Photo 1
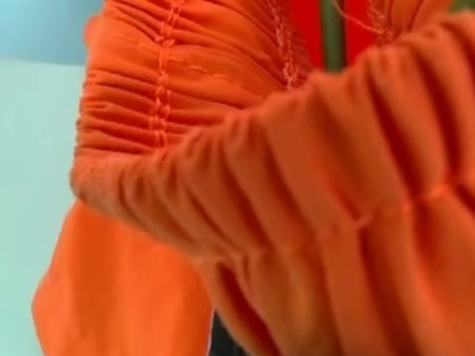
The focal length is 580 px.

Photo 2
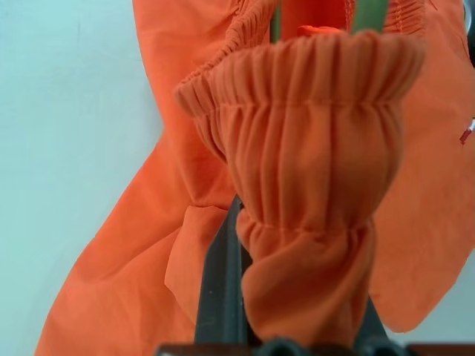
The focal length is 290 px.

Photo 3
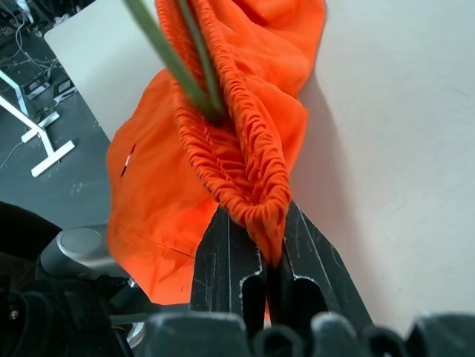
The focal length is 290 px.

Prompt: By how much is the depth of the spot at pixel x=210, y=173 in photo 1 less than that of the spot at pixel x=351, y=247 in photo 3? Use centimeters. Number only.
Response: 10.6

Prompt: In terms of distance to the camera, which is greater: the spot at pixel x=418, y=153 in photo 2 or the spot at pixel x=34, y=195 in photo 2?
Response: spot at pixel x=34, y=195 in photo 2

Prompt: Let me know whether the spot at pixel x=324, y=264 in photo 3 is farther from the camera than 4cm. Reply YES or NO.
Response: YES

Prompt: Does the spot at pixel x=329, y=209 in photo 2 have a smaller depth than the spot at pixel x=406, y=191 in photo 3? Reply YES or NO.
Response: YES

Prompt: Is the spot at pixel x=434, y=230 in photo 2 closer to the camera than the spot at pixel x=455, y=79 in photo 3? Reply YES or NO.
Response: YES

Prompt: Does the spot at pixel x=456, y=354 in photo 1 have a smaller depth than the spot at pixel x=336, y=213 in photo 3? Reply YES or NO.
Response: YES

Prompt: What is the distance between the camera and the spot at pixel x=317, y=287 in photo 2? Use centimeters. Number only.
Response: 6.6

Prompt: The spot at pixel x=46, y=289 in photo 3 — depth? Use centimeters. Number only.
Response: 33.0

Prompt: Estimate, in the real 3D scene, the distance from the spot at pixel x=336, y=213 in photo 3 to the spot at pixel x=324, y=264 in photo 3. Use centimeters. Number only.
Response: 16.3

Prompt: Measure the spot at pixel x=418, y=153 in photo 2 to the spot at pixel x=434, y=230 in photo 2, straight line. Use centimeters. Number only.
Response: 4.4

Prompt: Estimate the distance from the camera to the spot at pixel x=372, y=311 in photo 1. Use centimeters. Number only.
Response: 8.8

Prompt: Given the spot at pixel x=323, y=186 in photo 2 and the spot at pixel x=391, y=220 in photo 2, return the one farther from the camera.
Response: spot at pixel x=391, y=220 in photo 2

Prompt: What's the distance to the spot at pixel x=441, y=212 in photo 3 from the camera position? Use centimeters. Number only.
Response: 19.2

